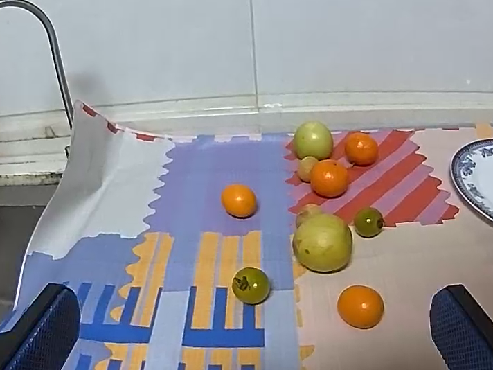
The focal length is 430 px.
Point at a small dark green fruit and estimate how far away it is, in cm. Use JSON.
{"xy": [250, 285], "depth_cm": 31.7}
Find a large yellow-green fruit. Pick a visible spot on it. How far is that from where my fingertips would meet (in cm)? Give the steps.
Where the fingertips would meet: pixel (254, 277), depth ≈ 13.1 cm
Large yellow-green fruit: pixel (321, 242), depth ≈ 33.3 cm
Forward = object depth − fingertip depth = 33.3 − 13.1 = 20.2 cm
Right of the fingertips ≈ 5.3 cm
Down from the fingertips ≈ 2.6 cm
Total distance = √(forward² + right² + down²) = √(20.2² + 5.3² + 2.6²) = 21.0 cm
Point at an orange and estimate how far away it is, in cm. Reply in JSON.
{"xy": [361, 306], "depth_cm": 28.9}
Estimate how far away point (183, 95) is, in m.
0.55
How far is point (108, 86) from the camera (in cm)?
54.6
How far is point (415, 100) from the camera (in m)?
0.55
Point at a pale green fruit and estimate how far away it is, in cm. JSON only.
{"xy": [314, 139], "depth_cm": 49.8}
